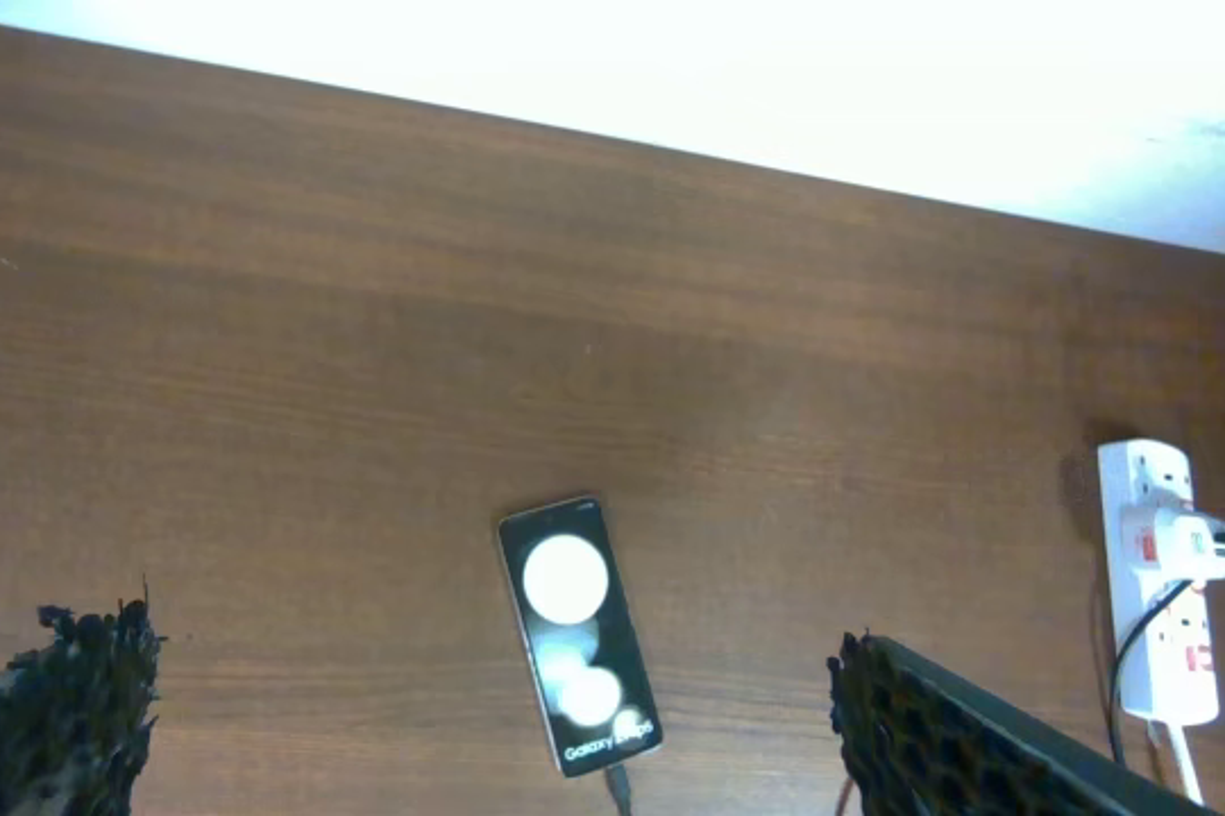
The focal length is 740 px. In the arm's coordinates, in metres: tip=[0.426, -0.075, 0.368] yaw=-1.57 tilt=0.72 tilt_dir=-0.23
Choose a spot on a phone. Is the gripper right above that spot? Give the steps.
Phone: at (581, 644)
Where the gripper would land: (384, 606)
Offset right in the picture ≈ 0.125 m
Offset up in the picture ≈ -0.023 m
Picture right, in the arm's axes = (cos(yaw), sin(yaw)) = (cos(-1.57), sin(-1.57)) = (0.001, -1.000)
Picture up, in the arm's axes = (-sin(yaw), cos(yaw)) = (1.000, 0.001)
Move = offset right * picture right + offset up * picture up = 0.125 * (0.001, -1.000) + (-0.023) * (1.000, 0.001) = (-0.023, -0.125) m
New position = tip + move = (0.426, -0.075) + (-0.023, -0.125) = (0.403, -0.200) m
Length of the move = sqrt((-0.023)^2 + (-0.125)^2) = 0.127 m
Lined up (within 0.02 m)? 0.127 >= 0.02, so no
